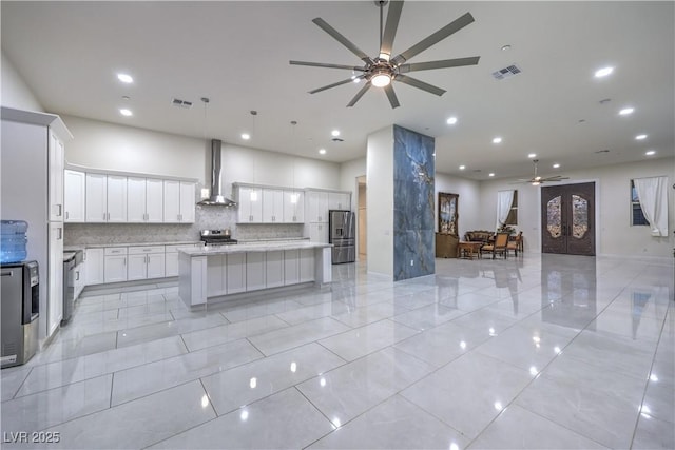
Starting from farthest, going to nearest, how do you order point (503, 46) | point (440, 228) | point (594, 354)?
point (440, 228), point (503, 46), point (594, 354)

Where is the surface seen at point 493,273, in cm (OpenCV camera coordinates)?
(394, 123, 717)

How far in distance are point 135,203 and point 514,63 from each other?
7.13 metres

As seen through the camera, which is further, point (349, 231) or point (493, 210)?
point (493, 210)

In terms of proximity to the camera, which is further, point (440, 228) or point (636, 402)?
point (440, 228)

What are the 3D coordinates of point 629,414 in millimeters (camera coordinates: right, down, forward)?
(1961, 1276, 1903)

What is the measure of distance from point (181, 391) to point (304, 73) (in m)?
3.97

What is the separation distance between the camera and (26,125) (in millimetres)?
2811

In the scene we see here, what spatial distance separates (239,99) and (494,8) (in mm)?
3871

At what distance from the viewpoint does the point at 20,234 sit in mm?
2775

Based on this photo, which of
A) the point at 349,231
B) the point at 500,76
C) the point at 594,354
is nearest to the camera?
the point at 594,354

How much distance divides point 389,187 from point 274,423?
5134 millimetres

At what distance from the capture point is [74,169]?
5199 millimetres

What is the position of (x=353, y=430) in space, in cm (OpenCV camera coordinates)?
(10, 127, 175)

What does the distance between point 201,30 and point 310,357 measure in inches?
146

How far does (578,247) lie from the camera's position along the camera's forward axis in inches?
433

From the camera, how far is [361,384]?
2.25 metres

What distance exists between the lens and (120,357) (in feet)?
8.87

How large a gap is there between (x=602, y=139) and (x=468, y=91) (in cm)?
526

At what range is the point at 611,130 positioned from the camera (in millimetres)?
6453

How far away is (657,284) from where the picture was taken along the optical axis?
581 cm

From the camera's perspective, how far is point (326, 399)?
2.05 metres

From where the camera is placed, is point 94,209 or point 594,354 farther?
point 94,209
